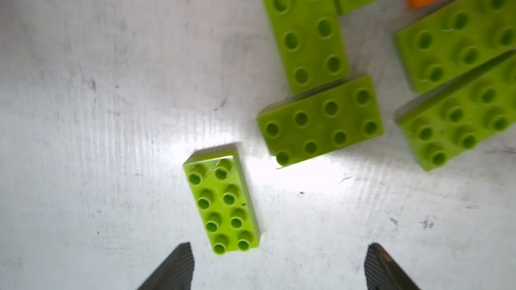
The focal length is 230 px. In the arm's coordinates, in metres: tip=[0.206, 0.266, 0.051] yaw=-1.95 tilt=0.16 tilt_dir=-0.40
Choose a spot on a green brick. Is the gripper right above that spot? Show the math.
Green brick: at (316, 125)
Where the gripper would land: (276, 188)
Offset right in the picture ≈ 0.020 m
Offset up in the picture ≈ 0.044 m
Picture right, in the arm's axes = (cos(yaw), sin(yaw)) = (cos(-1.95), sin(-1.95)) = (-0.370, -0.929)
Picture up, in the arm's axes = (-sin(yaw), cos(yaw)) = (0.929, -0.370)
Move = offset right × picture right + offset up × picture up = 0.020 × (-0.370, -0.929) + 0.044 × (0.929, -0.370) = (0.033, -0.035) m
Goal = tip + move = (0.206, 0.266) + (0.033, -0.035) = (0.239, 0.231) m
Distance to move = √(0.033² + (-0.035)²) = 0.048 m
Lined up (within 0.02 m)? 0.048 ≥ 0.02, so no
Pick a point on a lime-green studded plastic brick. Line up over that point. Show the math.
Lime-green studded plastic brick: at (507, 11)
Where the gripper would land: (276, 188)
Offset right in the picture ≈ 0.106 m
Offset up in the picture ≈ 0.095 m
Picture right, in the arm's axes = (cos(yaw), sin(yaw)) = (cos(-1.95), sin(-1.95)) = (-0.370, -0.929)
Picture up, in the arm's axes = (-sin(yaw), cos(yaw)) = (0.929, -0.370)
Move = offset right × picture right + offset up × picture up = 0.106 × (-0.370, -0.929) + 0.095 × (0.929, -0.370) = (0.049, -0.134) m
Goal = tip + move = (0.206, 0.266) + (0.049, -0.134) = (0.255, 0.132) m
Distance to move = √(0.049² + (-0.134)²) = 0.143 m
Lined up to begin with (within 0.02 m)? 0.143 ≥ 0.02, so no
